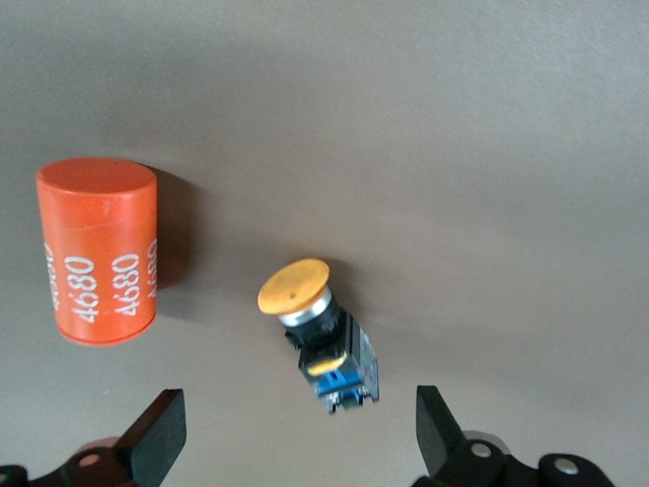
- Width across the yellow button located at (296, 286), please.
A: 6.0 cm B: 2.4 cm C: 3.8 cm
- C
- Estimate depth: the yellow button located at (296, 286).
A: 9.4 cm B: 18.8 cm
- B
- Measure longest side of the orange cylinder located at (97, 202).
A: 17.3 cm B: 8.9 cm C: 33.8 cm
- B
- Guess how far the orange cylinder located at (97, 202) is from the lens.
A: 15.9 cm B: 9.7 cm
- A
